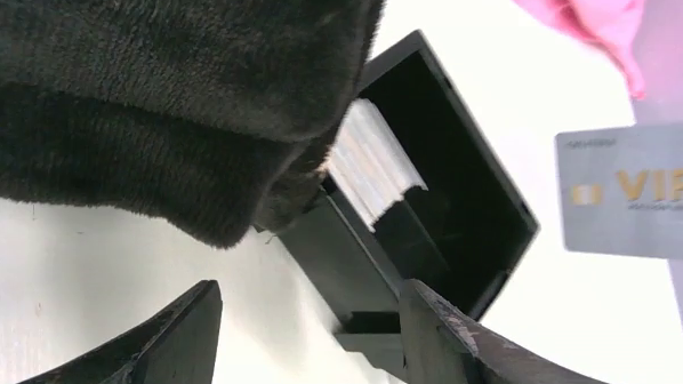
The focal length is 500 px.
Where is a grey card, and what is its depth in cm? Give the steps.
Pixel: (676, 190)
Endpoints: (674, 124), (674, 258)
Size in the image = 258 − 124 = 134 px
Physical size ≈ 5.1 cm
Depth = focal length × physical size ÷ size in the image = 500 × 5.1 ÷ 134 = 19.0 cm
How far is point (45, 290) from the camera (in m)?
0.220
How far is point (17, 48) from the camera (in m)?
0.104
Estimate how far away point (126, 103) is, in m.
0.122
